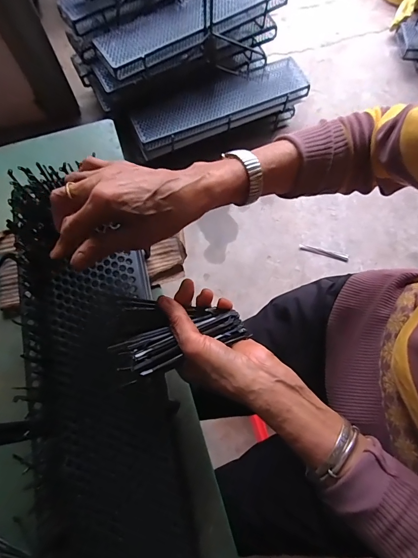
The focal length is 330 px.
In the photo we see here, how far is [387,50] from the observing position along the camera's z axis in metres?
1.468

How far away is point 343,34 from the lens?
1505 millimetres

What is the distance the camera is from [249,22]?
3.720 ft

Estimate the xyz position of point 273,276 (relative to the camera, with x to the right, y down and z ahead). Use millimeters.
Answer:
(215, -2, 1099)

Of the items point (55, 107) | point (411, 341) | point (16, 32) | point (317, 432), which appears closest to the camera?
point (317, 432)

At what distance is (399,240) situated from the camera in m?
1.162

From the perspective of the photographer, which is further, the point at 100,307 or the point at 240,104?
the point at 240,104

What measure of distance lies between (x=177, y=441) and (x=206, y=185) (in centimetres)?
27.1

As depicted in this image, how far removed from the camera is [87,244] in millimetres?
288

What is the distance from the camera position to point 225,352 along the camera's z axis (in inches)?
11.23

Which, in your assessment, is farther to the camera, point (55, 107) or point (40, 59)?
point (55, 107)

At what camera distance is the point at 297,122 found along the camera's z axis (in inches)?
54.65

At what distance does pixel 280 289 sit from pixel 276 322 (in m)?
0.607

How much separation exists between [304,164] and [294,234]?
2.814ft

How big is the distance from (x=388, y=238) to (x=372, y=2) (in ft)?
3.733

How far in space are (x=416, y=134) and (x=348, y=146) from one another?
0.231 feet

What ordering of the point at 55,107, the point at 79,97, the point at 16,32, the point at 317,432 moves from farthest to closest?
the point at 79,97 > the point at 55,107 > the point at 16,32 > the point at 317,432

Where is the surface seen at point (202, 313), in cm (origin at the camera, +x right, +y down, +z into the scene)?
(-0.7, 3.7, 33.6)

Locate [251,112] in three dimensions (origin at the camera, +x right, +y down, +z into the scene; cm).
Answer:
(14.9, -56.8, 119.9)

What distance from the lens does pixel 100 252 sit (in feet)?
0.965

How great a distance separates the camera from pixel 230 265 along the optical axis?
1119 mm

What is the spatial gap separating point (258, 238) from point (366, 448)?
937 millimetres

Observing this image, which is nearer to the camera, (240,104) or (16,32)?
(16,32)
